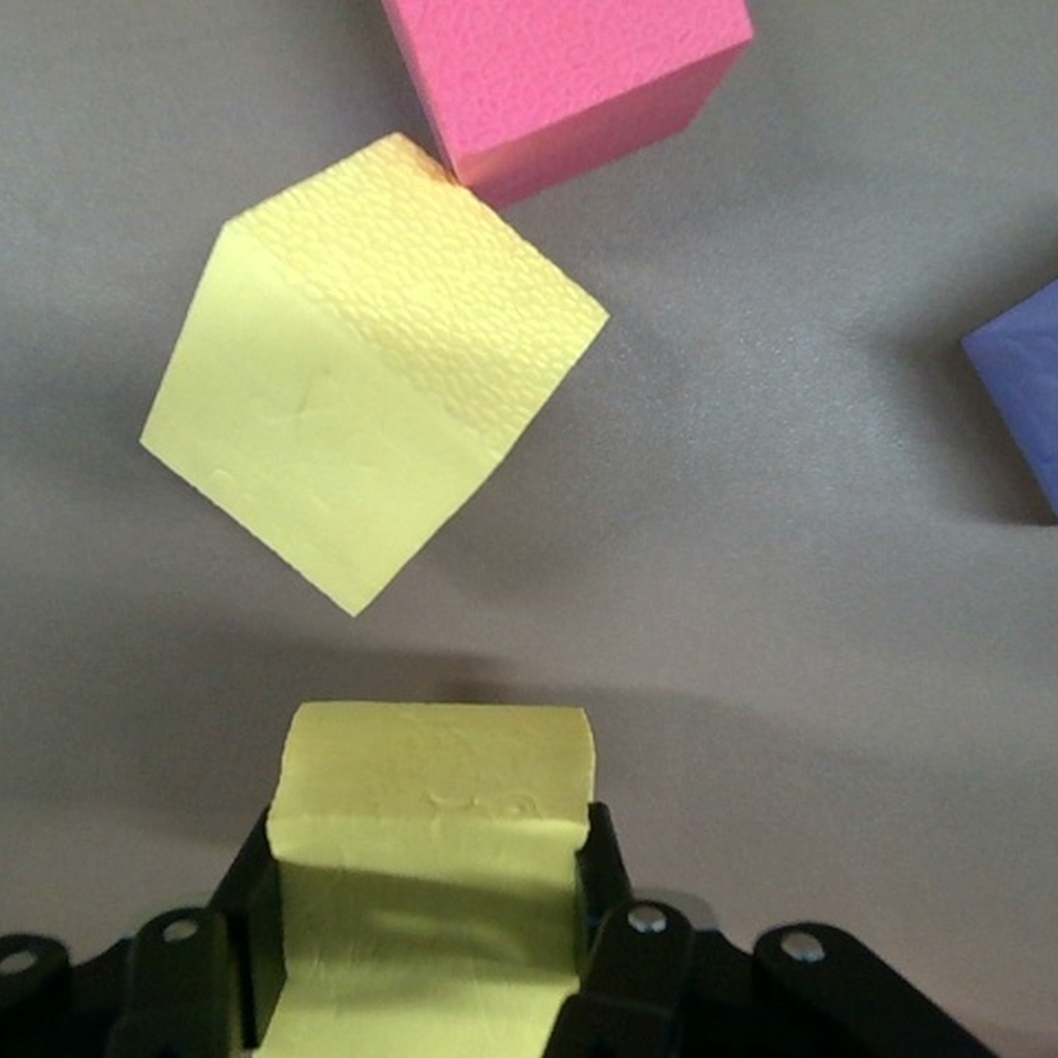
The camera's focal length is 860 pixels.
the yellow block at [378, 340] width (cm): 6
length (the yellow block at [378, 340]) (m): 0.08
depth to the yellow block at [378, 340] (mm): 143
